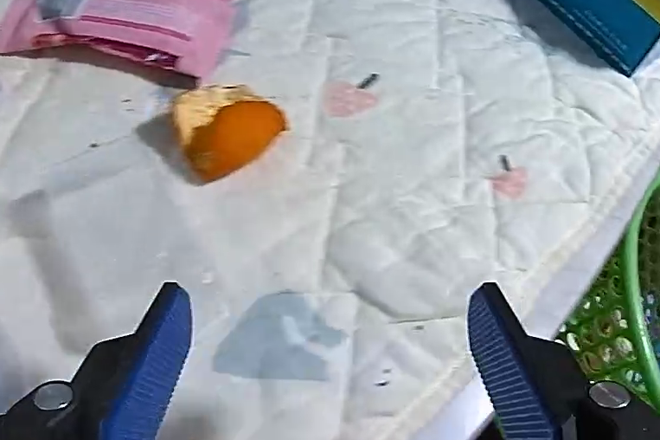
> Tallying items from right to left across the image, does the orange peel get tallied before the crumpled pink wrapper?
Yes
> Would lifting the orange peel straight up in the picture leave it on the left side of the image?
Yes
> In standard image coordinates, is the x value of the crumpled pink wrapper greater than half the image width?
No
